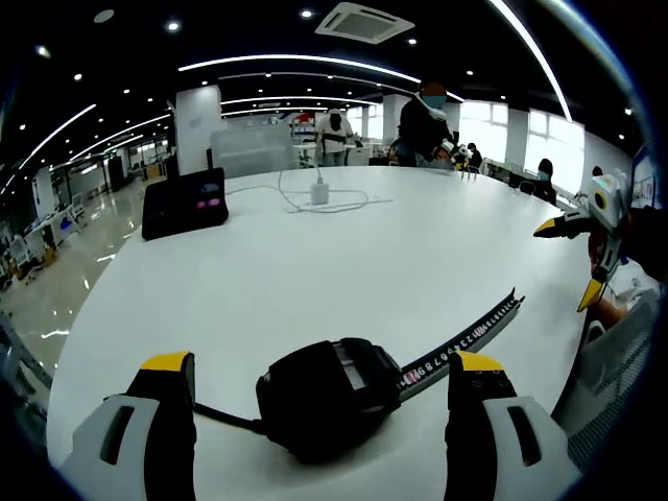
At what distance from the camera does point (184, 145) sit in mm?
3486

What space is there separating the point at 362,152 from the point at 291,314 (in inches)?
137.85

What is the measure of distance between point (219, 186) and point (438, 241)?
19.74 inches

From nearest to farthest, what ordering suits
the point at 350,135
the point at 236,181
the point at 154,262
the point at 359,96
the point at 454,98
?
the point at 154,262, the point at 236,181, the point at 350,135, the point at 454,98, the point at 359,96

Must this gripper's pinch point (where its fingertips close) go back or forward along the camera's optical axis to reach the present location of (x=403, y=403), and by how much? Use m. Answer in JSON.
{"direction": "forward", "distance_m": 0.036}

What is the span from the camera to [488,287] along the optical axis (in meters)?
0.28

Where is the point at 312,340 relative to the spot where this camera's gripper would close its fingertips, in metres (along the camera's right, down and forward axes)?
(-0.020, 0.031, 0.098)

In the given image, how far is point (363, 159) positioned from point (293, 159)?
2.54 m

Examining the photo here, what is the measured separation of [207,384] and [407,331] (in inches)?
8.42

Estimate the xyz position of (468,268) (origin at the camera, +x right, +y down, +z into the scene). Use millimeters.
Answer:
(237, 26, 322)

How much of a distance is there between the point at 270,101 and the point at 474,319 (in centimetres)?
686.8

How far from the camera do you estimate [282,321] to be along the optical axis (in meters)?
0.23

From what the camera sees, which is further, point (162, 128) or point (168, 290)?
point (162, 128)

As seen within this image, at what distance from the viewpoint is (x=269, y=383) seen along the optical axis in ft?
0.32

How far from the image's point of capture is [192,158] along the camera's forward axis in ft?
12.21

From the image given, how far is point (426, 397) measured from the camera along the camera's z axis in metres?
0.15

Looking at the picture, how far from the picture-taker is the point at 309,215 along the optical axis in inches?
20.01

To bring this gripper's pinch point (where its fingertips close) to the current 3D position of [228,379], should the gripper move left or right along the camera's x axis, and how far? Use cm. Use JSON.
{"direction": "left", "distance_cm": 9.8}

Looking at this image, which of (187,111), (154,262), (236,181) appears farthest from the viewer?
(187,111)

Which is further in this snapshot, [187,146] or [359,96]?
[359,96]

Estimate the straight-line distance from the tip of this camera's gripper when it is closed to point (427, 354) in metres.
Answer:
0.11

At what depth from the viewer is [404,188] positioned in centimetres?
77.6

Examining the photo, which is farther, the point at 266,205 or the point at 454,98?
the point at 454,98

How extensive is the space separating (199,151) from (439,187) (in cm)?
472.3

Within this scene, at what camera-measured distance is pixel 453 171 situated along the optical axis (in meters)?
1.39

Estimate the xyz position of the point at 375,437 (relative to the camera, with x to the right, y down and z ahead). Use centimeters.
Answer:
(3.7, 14.5, 12.6)

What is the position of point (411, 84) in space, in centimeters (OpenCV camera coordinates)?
(213.9, -436.5, 414.7)
